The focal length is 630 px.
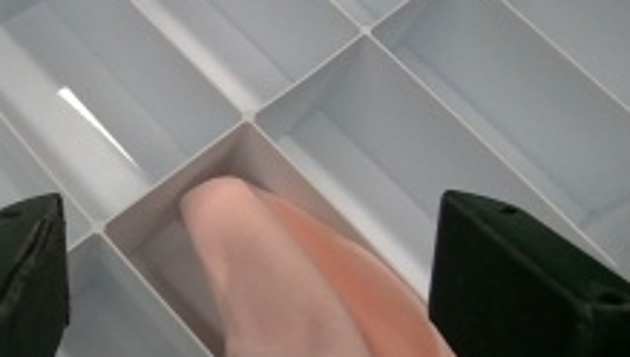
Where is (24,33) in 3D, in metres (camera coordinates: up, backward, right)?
(0.060, -0.239, -0.118)

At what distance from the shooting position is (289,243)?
0.18 m

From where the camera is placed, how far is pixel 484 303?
0.291 ft

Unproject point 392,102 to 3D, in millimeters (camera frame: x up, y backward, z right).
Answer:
(28, -240, 27)

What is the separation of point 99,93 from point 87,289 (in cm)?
8.2

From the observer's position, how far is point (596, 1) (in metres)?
0.30

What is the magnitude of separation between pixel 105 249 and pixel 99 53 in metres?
0.10

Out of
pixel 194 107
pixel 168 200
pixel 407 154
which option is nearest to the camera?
pixel 168 200

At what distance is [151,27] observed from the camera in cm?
20.4

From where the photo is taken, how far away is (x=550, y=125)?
27.5cm

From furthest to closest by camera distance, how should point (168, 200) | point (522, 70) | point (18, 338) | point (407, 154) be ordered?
point (522, 70) → point (407, 154) → point (168, 200) → point (18, 338)

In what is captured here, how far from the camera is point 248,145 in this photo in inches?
7.97

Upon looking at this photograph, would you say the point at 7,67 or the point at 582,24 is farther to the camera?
the point at 582,24

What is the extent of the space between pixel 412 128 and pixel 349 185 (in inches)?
1.38

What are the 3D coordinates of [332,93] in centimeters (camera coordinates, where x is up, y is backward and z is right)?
(3.4, -25.7, 0.5)

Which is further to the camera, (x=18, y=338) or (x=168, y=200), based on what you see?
(x=168, y=200)

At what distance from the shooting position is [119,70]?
23.7 cm

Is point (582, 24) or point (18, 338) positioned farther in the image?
point (582, 24)

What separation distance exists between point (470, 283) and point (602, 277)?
18 mm

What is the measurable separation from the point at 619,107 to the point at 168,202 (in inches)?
6.71

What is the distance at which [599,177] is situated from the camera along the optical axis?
27.4cm

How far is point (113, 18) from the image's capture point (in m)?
0.22

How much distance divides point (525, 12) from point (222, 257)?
8.03 inches
